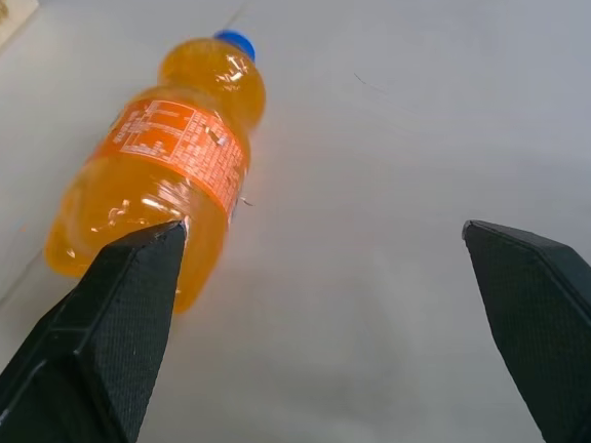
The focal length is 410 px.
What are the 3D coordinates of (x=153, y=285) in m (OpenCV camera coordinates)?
(-0.028, 0.013, 0.080)

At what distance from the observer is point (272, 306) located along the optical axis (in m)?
0.151

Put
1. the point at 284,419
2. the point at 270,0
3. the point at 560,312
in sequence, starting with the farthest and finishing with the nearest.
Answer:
the point at 270,0 > the point at 284,419 > the point at 560,312

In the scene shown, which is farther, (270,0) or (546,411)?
(270,0)

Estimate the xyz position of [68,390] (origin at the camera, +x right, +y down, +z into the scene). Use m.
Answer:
(-0.033, 0.024, 0.057)

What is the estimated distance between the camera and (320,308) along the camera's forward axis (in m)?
0.149

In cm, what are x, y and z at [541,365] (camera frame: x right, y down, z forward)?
(4.4, 2.6, 7.2)

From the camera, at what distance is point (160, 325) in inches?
3.33

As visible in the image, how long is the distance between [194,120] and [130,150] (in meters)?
0.027

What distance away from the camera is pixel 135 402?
0.235 feet

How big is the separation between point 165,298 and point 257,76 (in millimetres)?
137

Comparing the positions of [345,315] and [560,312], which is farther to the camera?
[345,315]

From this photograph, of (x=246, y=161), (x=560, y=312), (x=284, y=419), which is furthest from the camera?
(x=246, y=161)

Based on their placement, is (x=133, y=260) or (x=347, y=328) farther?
(x=347, y=328)

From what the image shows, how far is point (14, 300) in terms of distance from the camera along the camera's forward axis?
15.6 centimetres

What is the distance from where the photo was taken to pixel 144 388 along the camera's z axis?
0.247 ft

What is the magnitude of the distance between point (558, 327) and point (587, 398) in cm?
1.1

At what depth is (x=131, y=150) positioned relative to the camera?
138 mm

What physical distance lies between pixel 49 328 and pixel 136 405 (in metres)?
0.022

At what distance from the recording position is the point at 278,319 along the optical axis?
0.147 metres

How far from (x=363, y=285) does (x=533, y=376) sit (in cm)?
8.0

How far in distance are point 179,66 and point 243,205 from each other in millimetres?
71

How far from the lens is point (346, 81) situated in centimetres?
23.2
